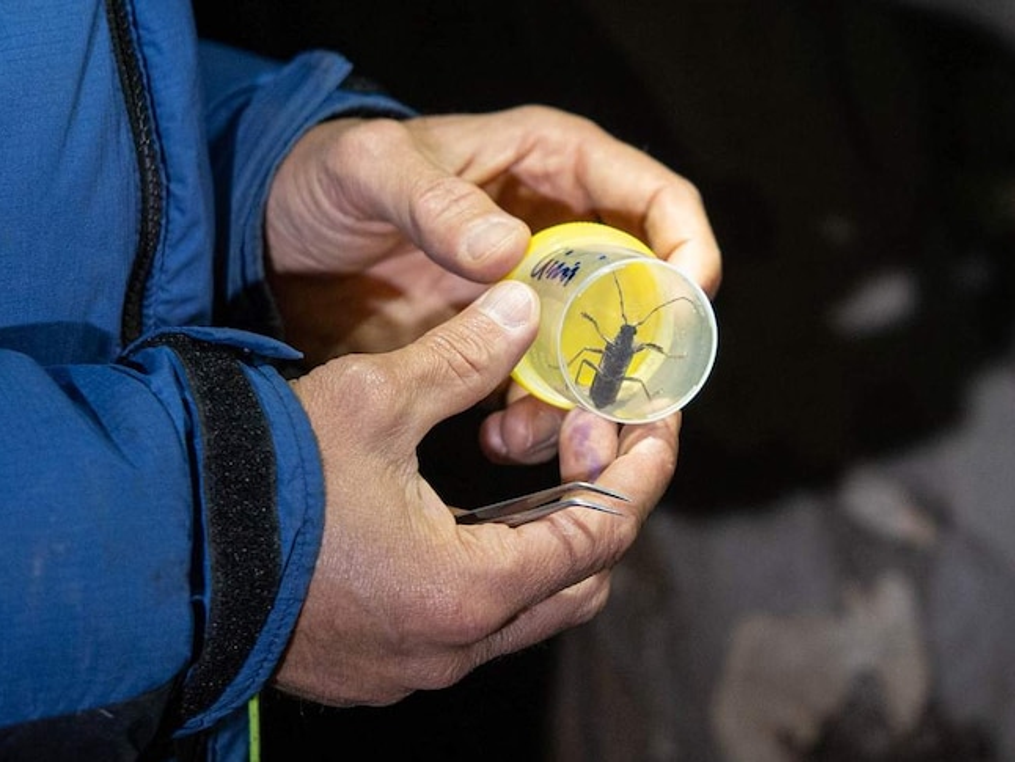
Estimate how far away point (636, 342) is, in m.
0.589
